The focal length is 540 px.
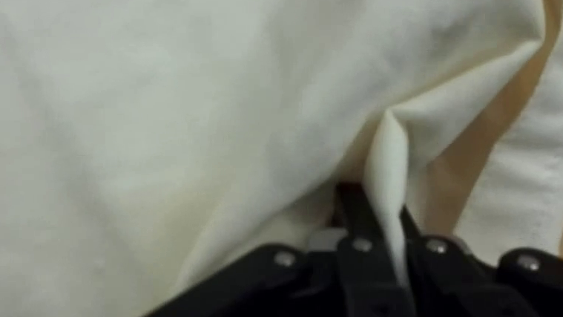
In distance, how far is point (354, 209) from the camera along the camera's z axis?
15.0 cm

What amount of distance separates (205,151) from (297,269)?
0.070 metres

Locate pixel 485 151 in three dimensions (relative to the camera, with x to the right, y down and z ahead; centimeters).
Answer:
(6.6, -0.2, 17.8)

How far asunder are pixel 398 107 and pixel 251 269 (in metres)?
0.071

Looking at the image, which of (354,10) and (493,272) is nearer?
(493,272)

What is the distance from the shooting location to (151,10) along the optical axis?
6.98 inches

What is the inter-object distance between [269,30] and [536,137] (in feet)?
0.317

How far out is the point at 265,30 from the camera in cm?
18.5

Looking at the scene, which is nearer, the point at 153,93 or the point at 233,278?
the point at 233,278

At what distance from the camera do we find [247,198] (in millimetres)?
151

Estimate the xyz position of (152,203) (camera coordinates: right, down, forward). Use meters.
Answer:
(-0.040, 0.014, 0.168)

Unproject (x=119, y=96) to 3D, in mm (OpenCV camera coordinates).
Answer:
(-51, -20, 171)

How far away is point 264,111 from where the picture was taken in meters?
0.180

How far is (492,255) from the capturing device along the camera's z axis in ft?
0.576

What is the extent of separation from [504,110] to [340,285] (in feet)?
0.333

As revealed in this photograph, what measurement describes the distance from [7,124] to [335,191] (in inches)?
4.01

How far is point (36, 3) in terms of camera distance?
6.72 inches

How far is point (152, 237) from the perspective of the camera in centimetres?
16.7

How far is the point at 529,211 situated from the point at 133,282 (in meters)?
0.130

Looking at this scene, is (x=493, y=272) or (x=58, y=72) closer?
(x=493, y=272)

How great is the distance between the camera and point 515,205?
0.589 ft
